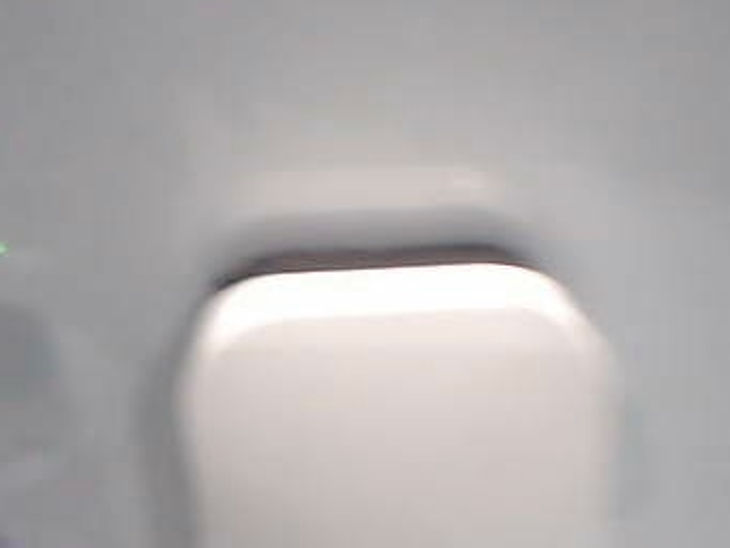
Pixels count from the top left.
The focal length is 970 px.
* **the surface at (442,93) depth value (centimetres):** 13.9
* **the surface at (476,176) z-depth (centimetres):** 14.5
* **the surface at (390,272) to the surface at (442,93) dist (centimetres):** 2.9
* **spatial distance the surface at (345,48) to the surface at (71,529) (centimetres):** 9.4
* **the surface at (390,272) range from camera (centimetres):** 14.9
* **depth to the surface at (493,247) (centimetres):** 15.2
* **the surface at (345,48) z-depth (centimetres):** 13.6
